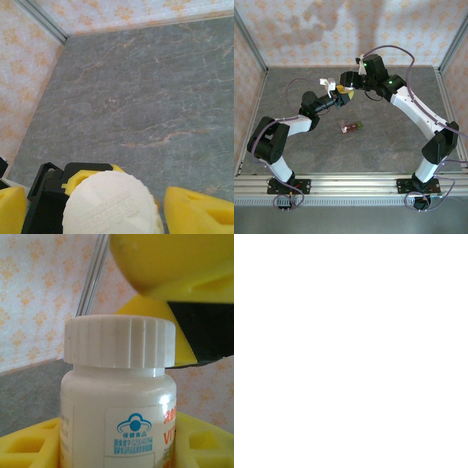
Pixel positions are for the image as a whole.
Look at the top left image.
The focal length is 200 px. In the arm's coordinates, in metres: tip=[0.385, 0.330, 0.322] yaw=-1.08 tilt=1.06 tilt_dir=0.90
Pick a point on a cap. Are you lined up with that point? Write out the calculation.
Cap: pixel (110, 209)
Spot straight below the gripper: (95, 196)
Gap right in the image ≈ 0.010 m
Gap up in the image ≈ -0.007 m
Image right, in the arm's axes = (cos(yaw), sin(yaw)) = (cos(-1.08), sin(-1.08)) = (0.471, -0.882)
Image up, in the arm's axes = (-sin(yaw), cos(yaw)) = (0.882, 0.471)
Move = gap right * image right + gap up * image up = 0.010 * (0.471, -0.882) + (-0.007) * (0.882, 0.471) = (-0.001, -0.012) m
New position = tip + move = (0.385, 0.330) + (-0.001, -0.012) = (0.384, 0.318) m
Length of the move = sqrt((-0.001)^2 + (-0.012)^2) = 0.012 m
Lined up (within 0.02 m)? 0.012 < 0.02, so yes
